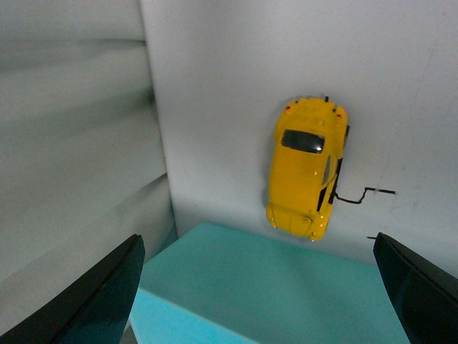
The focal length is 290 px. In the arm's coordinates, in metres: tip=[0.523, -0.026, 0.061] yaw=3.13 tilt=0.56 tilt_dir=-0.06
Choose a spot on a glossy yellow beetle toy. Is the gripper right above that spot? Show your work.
Glossy yellow beetle toy: pixel (312, 128)
Spot straight below the gripper: (326, 148)
Gap right in the picture ≈ -0.012 m
Gap up in the picture ≈ 0.009 m
Picture right, in the arm's axes = (cos(yaw), sin(yaw)) = (cos(3.13), sin(3.13)) = (-1.000, 0.012)
Picture up, in the arm's axes = (-sin(yaw), cos(yaw)) = (-0.012, -1.000)
Move = gap right × picture right + gap up × picture up = -0.012 × (-1.000, 0.012) + 0.009 × (-0.012, -1.000) = (0.012, -0.009) m
Target = tip + move = (0.523, -0.026) + (0.012, -0.009) = (0.535, -0.035) m
Distance to move = √(0.012² + (-0.009)²) = 0.015 m
Lined up (within 0.02 m)? 0.015 < 0.02, so yes
